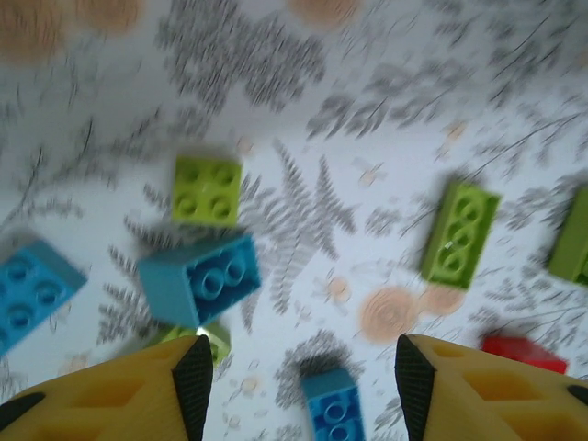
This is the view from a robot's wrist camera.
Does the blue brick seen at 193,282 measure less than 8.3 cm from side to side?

Yes.

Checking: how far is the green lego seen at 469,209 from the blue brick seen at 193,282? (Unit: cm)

16.8

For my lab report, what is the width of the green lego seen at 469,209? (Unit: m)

0.033

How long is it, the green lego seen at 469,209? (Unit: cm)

6.3

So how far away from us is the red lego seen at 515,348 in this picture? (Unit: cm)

23.9

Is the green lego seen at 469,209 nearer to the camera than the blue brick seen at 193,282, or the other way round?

blue brick

